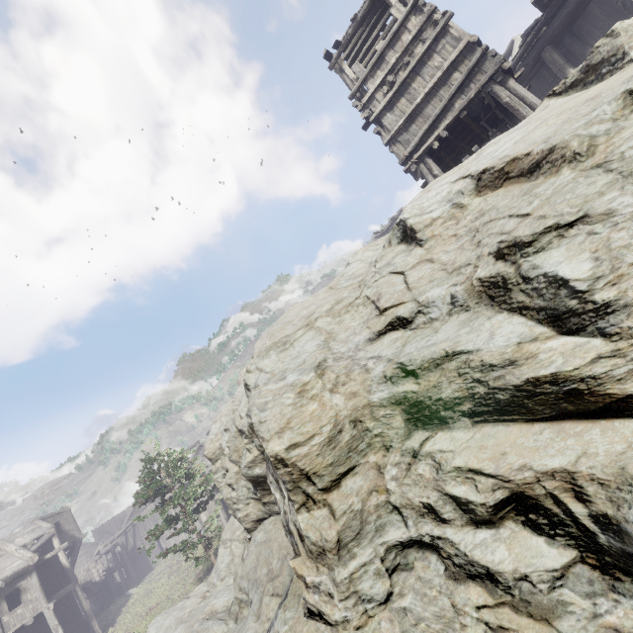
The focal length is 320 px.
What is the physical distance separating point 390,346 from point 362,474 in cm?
138

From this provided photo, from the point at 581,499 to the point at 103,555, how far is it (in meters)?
50.1

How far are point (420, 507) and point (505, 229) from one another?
2669 millimetres

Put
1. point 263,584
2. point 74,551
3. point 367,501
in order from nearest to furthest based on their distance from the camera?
point 367,501 → point 263,584 → point 74,551

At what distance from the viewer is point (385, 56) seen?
11.1 metres

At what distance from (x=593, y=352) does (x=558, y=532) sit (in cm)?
135

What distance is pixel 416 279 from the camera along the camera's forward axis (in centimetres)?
368

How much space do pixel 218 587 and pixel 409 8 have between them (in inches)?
791

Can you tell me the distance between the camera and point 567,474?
7.36ft

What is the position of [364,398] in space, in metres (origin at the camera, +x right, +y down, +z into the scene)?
(0.53, 0.90, 3.48)

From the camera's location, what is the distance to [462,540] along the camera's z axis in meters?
2.68

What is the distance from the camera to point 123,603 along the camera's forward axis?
2780cm

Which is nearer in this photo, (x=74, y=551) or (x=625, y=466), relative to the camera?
(x=625, y=466)

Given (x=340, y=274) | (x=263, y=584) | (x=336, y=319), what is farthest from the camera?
(x=263, y=584)

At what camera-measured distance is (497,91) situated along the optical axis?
9227 millimetres

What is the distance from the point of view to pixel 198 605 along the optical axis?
33.6ft

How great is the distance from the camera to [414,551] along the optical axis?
307 centimetres

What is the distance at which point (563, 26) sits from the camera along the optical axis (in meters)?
12.0

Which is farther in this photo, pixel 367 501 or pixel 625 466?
pixel 367 501

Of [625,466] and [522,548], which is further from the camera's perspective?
[522,548]

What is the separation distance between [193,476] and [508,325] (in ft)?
59.6

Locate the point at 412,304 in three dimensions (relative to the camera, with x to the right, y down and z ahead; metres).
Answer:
(1.07, -0.14, 3.50)

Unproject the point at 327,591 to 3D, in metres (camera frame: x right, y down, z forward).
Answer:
(0.11, 2.62, 3.01)
